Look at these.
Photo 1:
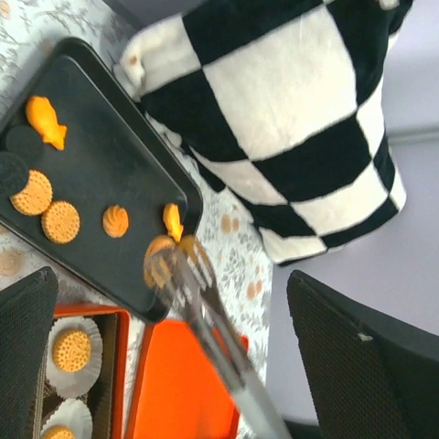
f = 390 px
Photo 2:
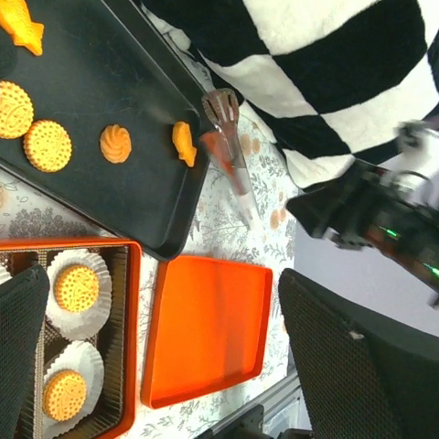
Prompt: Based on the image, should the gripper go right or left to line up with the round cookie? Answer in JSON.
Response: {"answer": "left"}

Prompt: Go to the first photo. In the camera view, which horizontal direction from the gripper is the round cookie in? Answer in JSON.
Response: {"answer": "left"}

